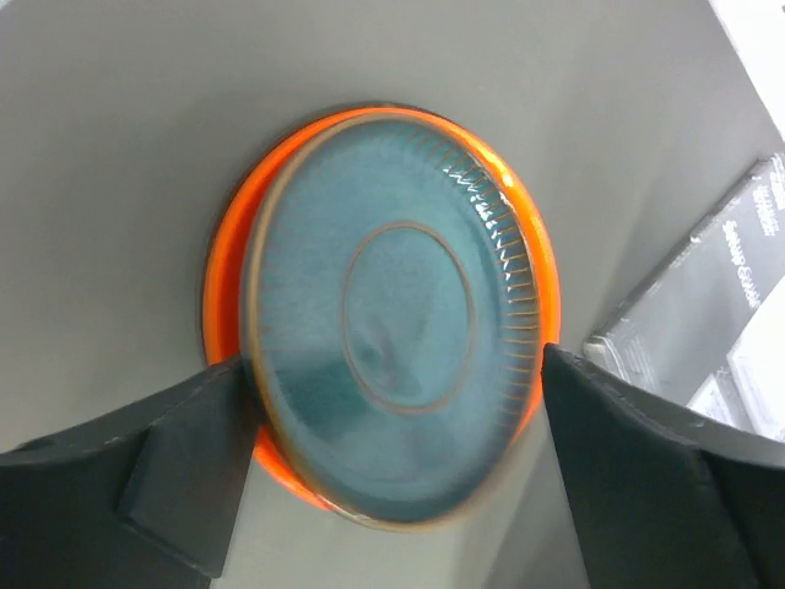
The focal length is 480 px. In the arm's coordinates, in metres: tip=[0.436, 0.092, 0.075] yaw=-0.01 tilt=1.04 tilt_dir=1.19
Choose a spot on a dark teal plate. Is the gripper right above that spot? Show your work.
Dark teal plate: pixel (393, 325)
Where the gripper would land: (353, 352)
Gap right in the picture ≈ 0.018 m
Gap up in the picture ≈ 0.009 m
Picture right, in the arm's axes = (cos(yaw), sin(yaw)) = (cos(-0.01), sin(-0.01)) = (1.000, -0.010)
Picture up, in the arm's axes = (-sin(yaw), cos(yaw)) = (0.010, 1.000)
Move = gap right × picture right + gap up × picture up = 0.018 × (1.000, -0.010) + 0.009 × (0.010, 1.000) = (0.018, 0.009) m
New position = tip + move = (0.436, 0.092) + (0.018, 0.009) = (0.454, 0.101) m
Length of the move = √(0.018² + 0.009²) = 0.02012 m
Lined up (within 0.02 m)? 0.02012 ≥ 0.02, so no
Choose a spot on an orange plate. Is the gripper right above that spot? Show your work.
Orange plate: pixel (547, 287)
Where the gripper would land: (353, 352)
Gap right in the picture ≈ 0.092 m
Gap up in the picture ≈ 0.027 m
Picture right, in the arm's axes = (cos(yaw), sin(yaw)) = (cos(-0.01), sin(-0.01)) = (1.000, -0.010)
Picture up, in the arm's axes = (-sin(yaw), cos(yaw)) = (0.010, 1.000)
Move = gap right × picture right + gap up × picture up = 0.092 × (1.000, -0.010) + 0.027 × (0.010, 1.000) = (0.092, 0.026) m
New position = tip + move = (0.436, 0.092) + (0.092, 0.026) = (0.528, 0.118) m
Length of the move = √(0.092² + 0.026²) = 0.096 m
Lined up (within 0.02 m)? 0.096 ≥ 0.02, so no
